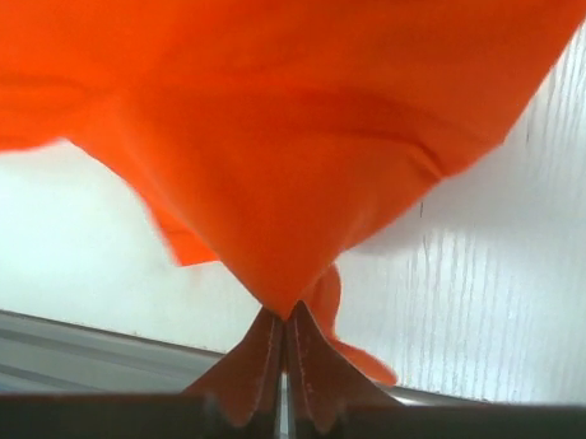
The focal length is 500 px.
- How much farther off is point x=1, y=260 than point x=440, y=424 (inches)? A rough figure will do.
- 10 in
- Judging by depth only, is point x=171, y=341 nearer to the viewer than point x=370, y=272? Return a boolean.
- False
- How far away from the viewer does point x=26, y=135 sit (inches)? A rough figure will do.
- 10 in
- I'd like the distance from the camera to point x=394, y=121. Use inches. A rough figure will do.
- 8 in
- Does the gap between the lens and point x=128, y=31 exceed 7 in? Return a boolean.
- True
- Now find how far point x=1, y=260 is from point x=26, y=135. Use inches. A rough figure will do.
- 3 in
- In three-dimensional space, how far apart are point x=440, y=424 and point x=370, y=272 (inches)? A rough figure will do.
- 8 in
